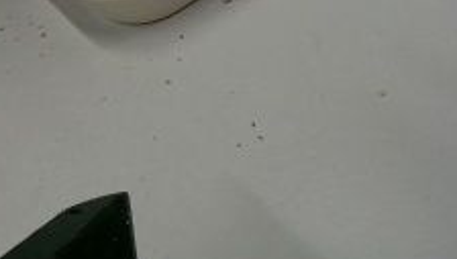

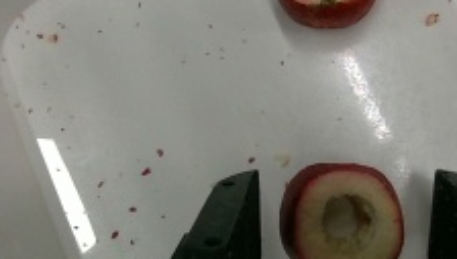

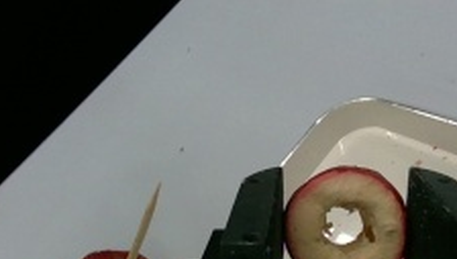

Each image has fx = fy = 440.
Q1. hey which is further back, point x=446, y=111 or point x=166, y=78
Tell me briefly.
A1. point x=166, y=78

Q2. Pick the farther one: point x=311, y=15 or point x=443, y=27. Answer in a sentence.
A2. Point x=311, y=15, it's more distant.

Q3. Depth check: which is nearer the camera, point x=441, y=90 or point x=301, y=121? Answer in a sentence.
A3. Point x=441, y=90 is closer to the camera.

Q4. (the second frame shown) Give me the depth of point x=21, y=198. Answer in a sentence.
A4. It's 13.4 centimetres away.

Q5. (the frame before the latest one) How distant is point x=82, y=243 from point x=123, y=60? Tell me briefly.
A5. roughly 5.4 centimetres

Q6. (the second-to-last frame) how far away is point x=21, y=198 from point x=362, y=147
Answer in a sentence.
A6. I'd say 9.6 centimetres.

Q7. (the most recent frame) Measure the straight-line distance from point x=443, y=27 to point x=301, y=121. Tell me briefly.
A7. ~10.9 centimetres

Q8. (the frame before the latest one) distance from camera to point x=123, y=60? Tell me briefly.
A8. Estimated at 13.7 centimetres.

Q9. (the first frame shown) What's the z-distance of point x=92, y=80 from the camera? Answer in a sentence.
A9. I'd say 17.9 centimetres.

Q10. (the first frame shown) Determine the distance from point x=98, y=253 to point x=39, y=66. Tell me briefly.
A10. ~13.0 centimetres

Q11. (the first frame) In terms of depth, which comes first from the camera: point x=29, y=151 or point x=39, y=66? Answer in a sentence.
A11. Point x=29, y=151 is closer.

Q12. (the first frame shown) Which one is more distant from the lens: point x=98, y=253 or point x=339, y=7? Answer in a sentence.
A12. Point x=339, y=7 is the more distant one.

